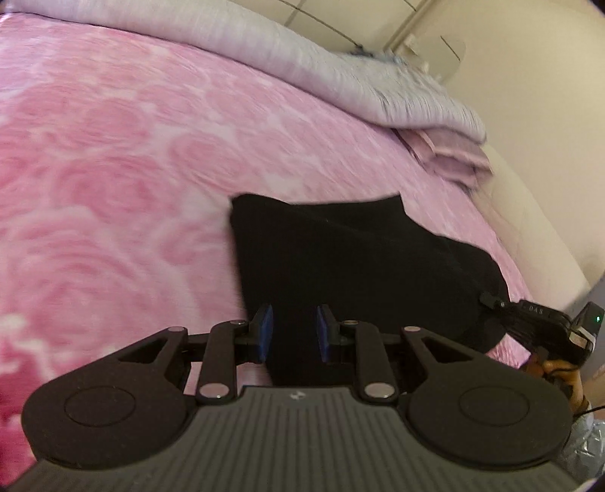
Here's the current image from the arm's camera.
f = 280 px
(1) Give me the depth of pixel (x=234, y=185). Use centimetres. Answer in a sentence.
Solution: From the look of it, pixel (x=234, y=185) is 28.7 cm from the camera.
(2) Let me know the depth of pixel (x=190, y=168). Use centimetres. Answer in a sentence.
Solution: Pixel (x=190, y=168) has a depth from the camera of 26.7 cm.
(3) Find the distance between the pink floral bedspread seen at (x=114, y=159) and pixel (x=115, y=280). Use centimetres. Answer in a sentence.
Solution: A straight line from the pink floral bedspread seen at (x=114, y=159) to pixel (x=115, y=280) would be 13.2 cm long.
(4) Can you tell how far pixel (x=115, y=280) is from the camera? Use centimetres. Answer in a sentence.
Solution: Measured from the camera, pixel (x=115, y=280) is 15.2 cm away.
